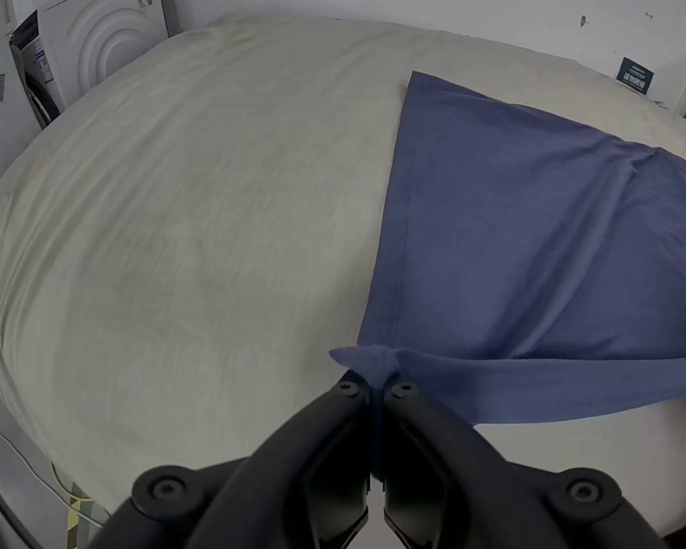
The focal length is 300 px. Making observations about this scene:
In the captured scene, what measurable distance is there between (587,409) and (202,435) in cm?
24.8

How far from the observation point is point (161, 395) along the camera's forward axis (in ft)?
0.54

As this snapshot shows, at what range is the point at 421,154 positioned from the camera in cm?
26.4

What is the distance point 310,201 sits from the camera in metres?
0.24

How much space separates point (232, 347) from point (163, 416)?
69 millimetres

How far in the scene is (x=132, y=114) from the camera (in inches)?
14.56

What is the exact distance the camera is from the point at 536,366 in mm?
151

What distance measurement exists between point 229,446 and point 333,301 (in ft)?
0.38

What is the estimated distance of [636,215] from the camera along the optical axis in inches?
8.38

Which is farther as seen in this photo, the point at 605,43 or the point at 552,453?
the point at 605,43

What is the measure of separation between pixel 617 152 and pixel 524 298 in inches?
12.43

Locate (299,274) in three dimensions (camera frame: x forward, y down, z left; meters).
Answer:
(0.209, 0.000, 0.031)

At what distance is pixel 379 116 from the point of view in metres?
0.31

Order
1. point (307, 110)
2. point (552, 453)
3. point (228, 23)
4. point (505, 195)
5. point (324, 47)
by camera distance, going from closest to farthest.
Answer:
point (552, 453)
point (505, 195)
point (307, 110)
point (324, 47)
point (228, 23)

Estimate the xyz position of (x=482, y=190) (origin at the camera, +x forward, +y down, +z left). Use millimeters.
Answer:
(235, -73, -123)

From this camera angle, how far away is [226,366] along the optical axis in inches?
6.96

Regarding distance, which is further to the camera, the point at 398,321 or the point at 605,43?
the point at 605,43

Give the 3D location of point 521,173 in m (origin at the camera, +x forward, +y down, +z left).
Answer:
(0.245, -0.097, -0.175)

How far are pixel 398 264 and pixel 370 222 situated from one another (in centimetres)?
4.5

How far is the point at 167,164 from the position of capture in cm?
28.5

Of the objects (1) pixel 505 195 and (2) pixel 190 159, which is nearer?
(1) pixel 505 195

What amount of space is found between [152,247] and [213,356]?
12.0cm

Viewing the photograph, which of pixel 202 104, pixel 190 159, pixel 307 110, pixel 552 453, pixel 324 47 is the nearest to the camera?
pixel 552 453
